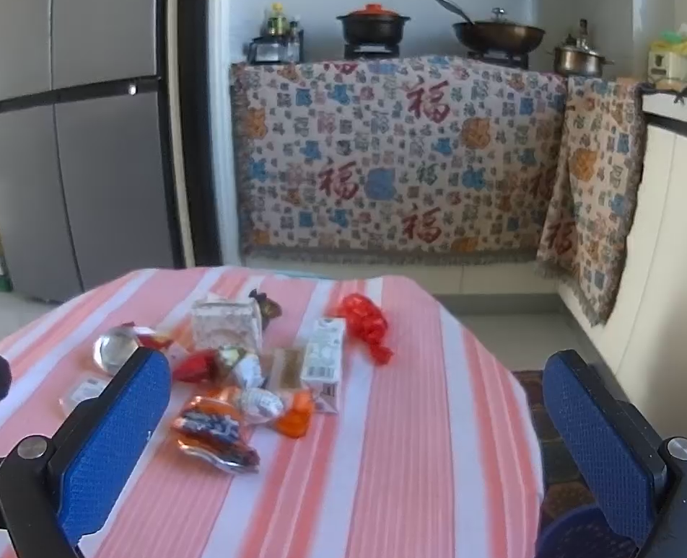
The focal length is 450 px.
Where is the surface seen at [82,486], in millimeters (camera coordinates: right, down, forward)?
(-51, 42, 70)

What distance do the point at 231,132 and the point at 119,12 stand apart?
0.523 metres

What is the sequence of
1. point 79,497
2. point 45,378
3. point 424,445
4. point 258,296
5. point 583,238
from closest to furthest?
point 79,497, point 424,445, point 45,378, point 258,296, point 583,238

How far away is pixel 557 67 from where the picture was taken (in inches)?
44.93

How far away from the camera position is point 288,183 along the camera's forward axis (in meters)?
1.254

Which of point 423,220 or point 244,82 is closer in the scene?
point 244,82

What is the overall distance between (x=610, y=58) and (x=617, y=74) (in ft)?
0.295

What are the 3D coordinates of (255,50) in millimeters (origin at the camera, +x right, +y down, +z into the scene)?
(-278, -699, 1225)

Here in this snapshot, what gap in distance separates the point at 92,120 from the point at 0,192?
56.6 cm

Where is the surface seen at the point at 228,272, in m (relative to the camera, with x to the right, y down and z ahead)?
(-0.191, -0.008, 0.726)

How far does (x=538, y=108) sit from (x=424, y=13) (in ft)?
2.519

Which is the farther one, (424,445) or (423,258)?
(423,258)

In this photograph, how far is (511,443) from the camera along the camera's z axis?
39.2cm

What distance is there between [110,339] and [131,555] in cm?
25.2

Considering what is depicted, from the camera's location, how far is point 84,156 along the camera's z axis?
3.938 feet

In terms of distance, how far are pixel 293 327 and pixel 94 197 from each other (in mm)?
1041

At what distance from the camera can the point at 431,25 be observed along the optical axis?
61.35 inches

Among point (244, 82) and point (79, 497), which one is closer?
point (79, 497)

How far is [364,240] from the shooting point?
1316 mm

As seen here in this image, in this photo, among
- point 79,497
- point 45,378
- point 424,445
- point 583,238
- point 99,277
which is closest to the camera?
point 79,497

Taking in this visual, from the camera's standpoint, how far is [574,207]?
1.124 meters

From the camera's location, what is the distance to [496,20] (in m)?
1.192

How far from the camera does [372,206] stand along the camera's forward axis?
4.150ft
